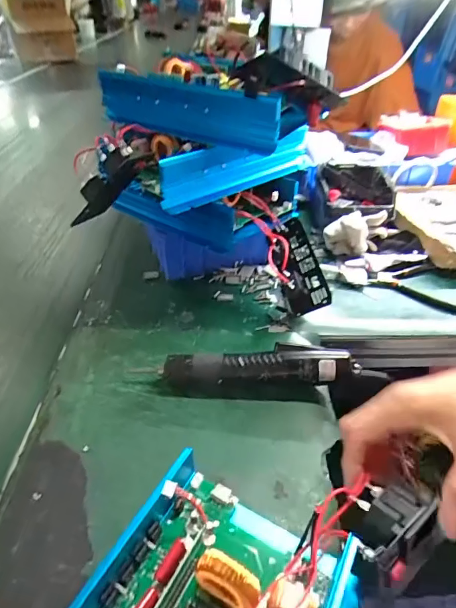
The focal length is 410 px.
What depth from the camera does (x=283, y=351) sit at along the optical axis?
0.43 m

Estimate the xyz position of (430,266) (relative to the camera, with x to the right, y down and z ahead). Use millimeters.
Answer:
(300, -55, 610)

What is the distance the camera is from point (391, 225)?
67.6 centimetres

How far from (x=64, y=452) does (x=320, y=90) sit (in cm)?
45.5

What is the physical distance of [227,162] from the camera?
0.50 metres

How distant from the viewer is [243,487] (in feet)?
1.18

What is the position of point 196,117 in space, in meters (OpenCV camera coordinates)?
(-0.036, -0.212, 0.471)

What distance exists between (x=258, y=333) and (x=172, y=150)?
0.24 m

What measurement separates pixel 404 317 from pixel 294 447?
0.874 feet

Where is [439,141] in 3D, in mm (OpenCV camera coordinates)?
(381, -293, 743)

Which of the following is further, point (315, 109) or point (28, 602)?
point (315, 109)

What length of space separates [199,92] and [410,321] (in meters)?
0.39

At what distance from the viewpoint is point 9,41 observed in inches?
70.75

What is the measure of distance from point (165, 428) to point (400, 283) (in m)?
0.39

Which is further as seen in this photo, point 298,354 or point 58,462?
point 298,354

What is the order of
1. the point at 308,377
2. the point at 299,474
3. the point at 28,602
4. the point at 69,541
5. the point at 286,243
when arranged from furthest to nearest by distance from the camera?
the point at 286,243
the point at 308,377
the point at 299,474
the point at 69,541
the point at 28,602

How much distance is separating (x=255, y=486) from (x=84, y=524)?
0.14 m

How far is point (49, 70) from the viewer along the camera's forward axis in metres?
1.85

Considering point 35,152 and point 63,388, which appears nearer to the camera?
point 63,388

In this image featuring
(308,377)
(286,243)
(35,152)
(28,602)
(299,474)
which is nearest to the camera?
(28,602)

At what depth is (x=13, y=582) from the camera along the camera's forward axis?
30.0 cm

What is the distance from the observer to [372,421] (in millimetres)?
313

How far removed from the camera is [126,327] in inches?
20.92
